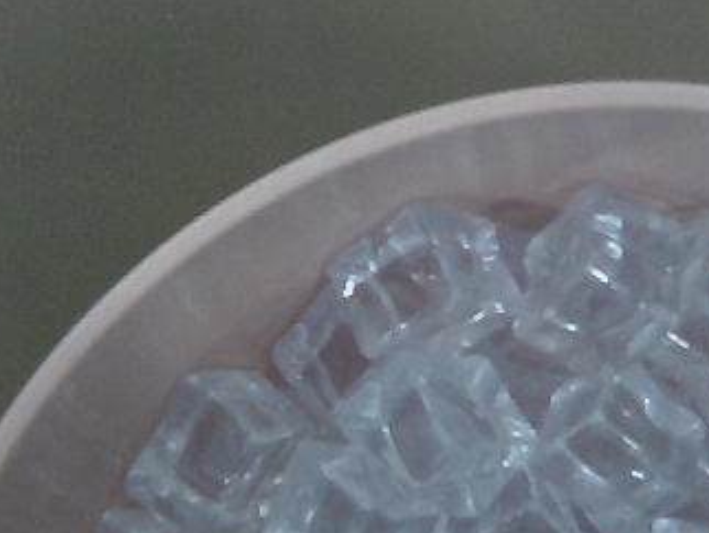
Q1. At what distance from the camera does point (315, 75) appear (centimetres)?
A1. 23.5 centimetres.

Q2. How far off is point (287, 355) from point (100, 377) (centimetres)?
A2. 4.0 centimetres.

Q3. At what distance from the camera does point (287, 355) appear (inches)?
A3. 7.1 inches.

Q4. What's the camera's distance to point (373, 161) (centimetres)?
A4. 13.9 centimetres.

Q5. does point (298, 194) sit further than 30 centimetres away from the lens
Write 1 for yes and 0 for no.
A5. 0

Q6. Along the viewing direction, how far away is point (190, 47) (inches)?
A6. 9.4 inches.

